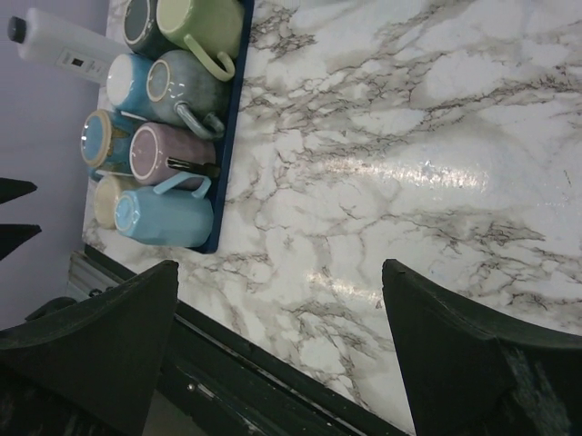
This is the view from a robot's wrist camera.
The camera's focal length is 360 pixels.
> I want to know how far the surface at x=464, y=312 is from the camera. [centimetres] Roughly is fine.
Somewhere near 9 centimetres.
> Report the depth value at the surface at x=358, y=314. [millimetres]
It's roughly 370 millimetres from the lens.
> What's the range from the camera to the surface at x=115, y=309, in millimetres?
About 96 millimetres.
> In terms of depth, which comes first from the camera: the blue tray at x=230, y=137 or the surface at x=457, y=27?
The surface at x=457, y=27 is nearer.
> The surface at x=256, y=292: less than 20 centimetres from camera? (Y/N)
N
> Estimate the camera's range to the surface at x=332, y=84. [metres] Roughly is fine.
Depth: 0.40 metres.
